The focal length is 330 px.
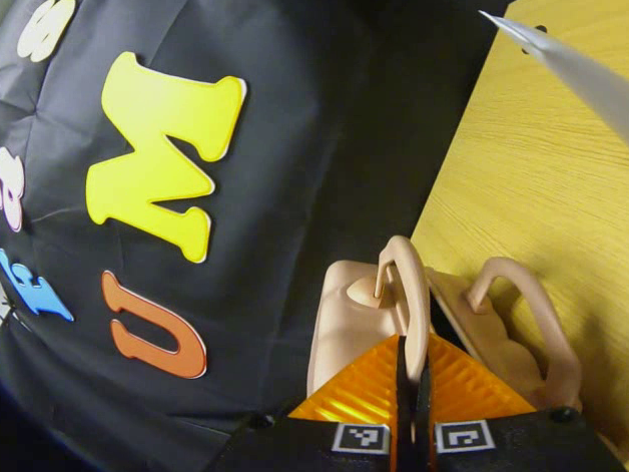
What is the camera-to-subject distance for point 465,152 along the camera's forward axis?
16.16 inches

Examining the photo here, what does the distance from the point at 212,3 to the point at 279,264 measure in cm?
51.0

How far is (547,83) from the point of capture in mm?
249

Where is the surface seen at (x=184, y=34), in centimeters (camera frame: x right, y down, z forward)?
(-25.0, -34.8, 40.2)

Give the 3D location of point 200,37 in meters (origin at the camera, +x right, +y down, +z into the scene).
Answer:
(-0.216, -0.338, 0.404)

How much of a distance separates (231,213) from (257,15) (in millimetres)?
358

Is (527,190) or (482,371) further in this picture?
(527,190)

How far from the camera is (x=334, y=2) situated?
37.0cm

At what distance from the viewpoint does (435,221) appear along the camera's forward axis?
455 mm

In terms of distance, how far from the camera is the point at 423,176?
481 mm

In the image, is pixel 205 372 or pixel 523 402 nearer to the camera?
pixel 523 402

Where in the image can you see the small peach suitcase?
[353, 321]

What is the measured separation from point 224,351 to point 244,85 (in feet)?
1.89

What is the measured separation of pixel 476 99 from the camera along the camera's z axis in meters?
0.41

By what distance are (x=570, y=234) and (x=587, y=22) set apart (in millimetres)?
289

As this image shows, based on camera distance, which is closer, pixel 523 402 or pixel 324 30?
pixel 523 402

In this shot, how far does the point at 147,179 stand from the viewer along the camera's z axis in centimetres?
50.1

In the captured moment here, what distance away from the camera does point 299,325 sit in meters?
0.60
